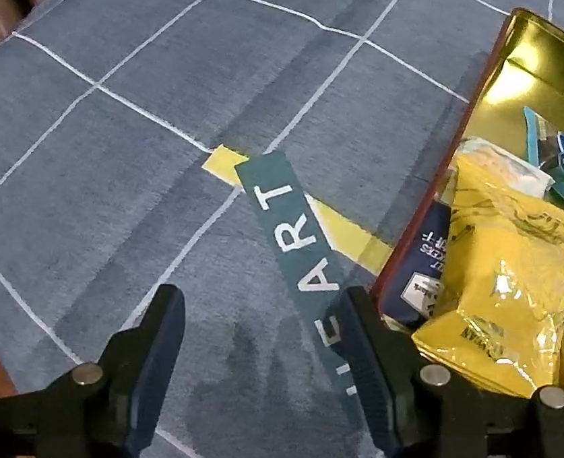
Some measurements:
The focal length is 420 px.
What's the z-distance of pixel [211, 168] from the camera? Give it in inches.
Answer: I'd say 8.3 in.
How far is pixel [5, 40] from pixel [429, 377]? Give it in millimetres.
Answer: I'd say 357 mm.
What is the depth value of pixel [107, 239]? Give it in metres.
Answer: The camera is 0.194 m from pixel [107, 239].
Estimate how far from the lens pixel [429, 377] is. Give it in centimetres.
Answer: About 7.8 cm.
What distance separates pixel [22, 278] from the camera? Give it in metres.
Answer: 0.183 m or so.
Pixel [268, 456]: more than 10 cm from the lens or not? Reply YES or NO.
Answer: YES.
